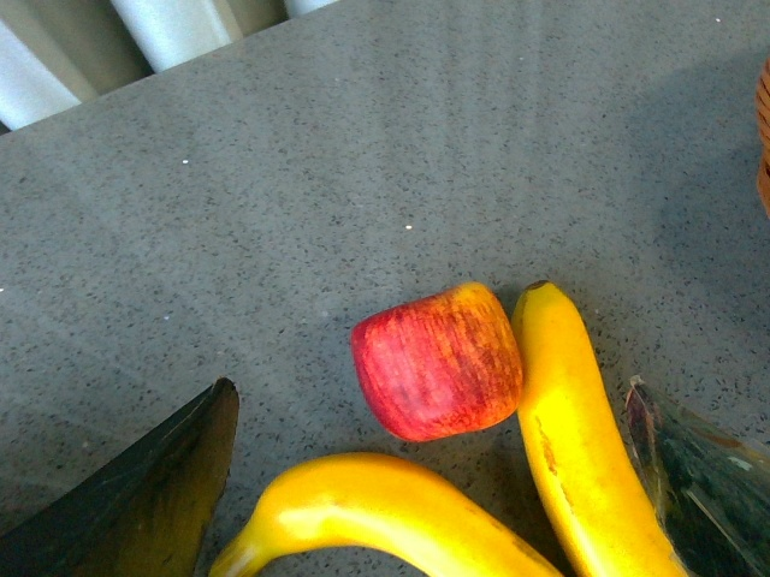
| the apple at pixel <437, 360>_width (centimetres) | 6.6 |
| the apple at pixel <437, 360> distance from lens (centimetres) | 18.1 |
